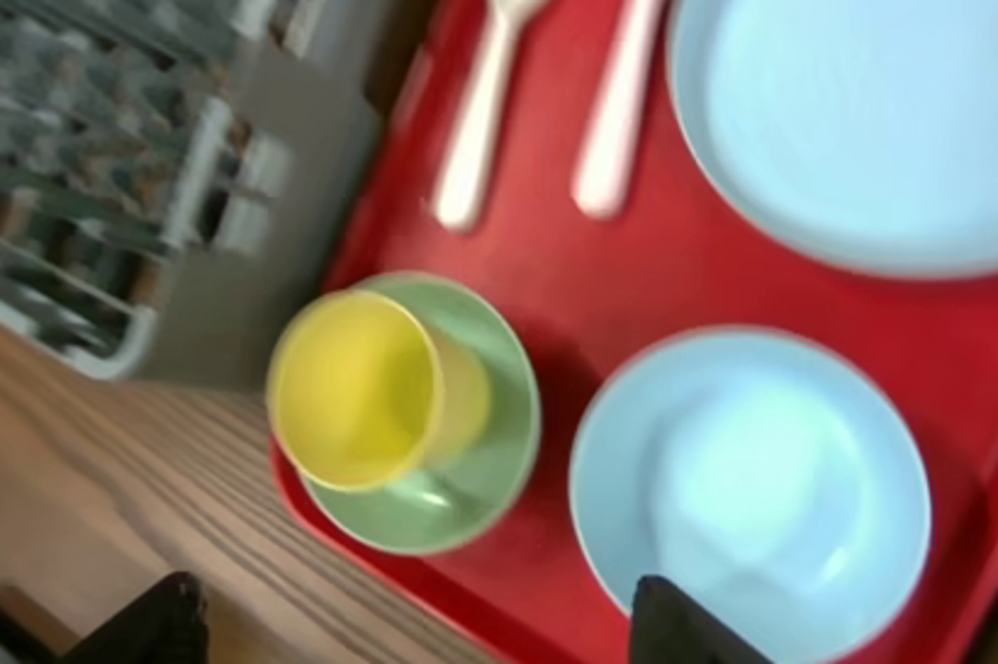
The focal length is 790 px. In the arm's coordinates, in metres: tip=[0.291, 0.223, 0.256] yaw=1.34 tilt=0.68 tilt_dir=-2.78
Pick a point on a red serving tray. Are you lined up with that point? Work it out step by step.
Red serving tray: pixel (989, 351)
Where the gripper would land if lowered straight down: (669, 473)
Offset right in the picture ≈ 0.115 m
Offset up in the picture ≈ 0.048 m
Picture right, in the arm's axes = (cos(yaw), sin(yaw)) = (cos(1.34), sin(1.34)) = (0.229, 0.973)
Picture up, in the arm's axes = (-sin(yaw), cos(yaw)) = (-0.973, 0.229)
Move = offset right * picture right + offset up * picture up = 0.115 * (0.229, 0.973) + 0.048 * (-0.973, 0.229) = (-0.020, 0.123) m
New position = tip + move = (0.291, 0.223) + (-0.020, 0.123) = (0.271, 0.346) m
Distance to move = sqrt((-0.020)^2 + 0.123^2) = 0.125 m
Lined up (within 0.02 m)? 0.125 >= 0.02, so no
